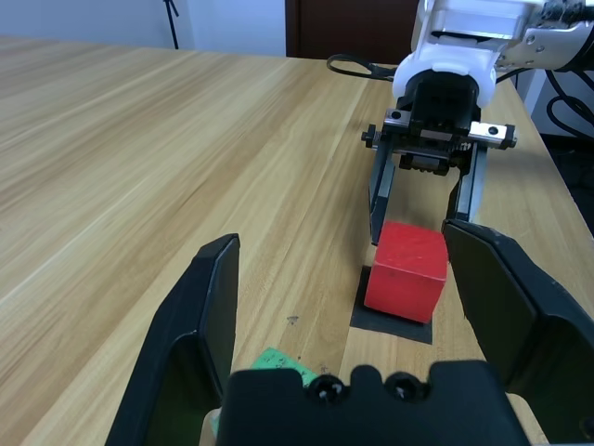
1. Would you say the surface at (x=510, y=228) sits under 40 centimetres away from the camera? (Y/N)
Y.
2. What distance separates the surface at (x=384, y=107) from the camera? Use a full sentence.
Looking through the camera, the surface at (x=384, y=107) is about 50.8 centimetres away.
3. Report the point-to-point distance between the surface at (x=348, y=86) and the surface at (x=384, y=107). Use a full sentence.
The real-world distance between the surface at (x=348, y=86) and the surface at (x=384, y=107) is approximately 9.2 centimetres.
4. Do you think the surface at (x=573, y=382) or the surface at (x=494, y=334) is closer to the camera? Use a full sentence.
Of the surface at (x=573, y=382) and the surface at (x=494, y=334), the lower depth value goes to the surface at (x=573, y=382).
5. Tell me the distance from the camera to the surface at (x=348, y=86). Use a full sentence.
In camera coordinates, the surface at (x=348, y=86) has a depth of 57.2 centimetres.
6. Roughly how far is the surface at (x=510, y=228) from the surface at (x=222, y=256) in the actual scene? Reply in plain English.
Straight-line distance, the surface at (x=510, y=228) to the surface at (x=222, y=256): 28.1 centimetres.
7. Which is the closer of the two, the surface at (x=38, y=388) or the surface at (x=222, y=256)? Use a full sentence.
Of the surface at (x=222, y=256) and the surface at (x=38, y=388), the one nearer the lens is the surface at (x=222, y=256).
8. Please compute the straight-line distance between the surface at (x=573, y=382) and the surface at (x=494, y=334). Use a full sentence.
The segment joining the surface at (x=573, y=382) and the surface at (x=494, y=334) has a length of 2.1 centimetres.
